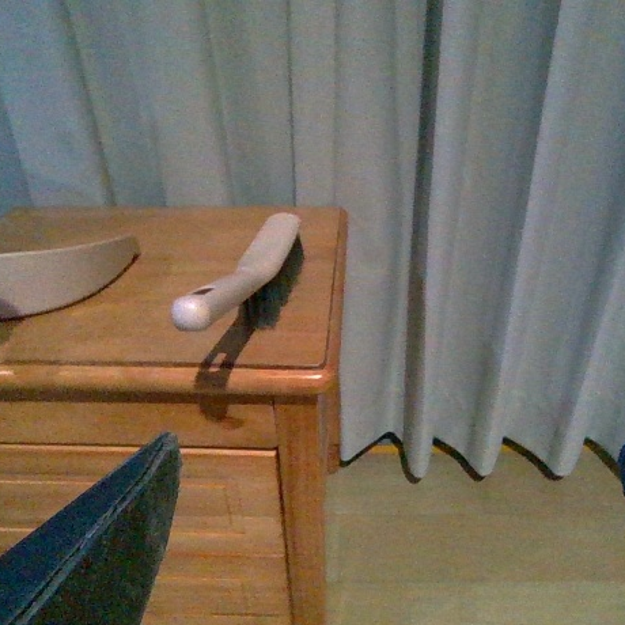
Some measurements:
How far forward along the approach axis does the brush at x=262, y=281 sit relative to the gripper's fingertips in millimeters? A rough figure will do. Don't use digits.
three hundred forty-one millimetres
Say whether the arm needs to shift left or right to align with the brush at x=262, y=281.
left
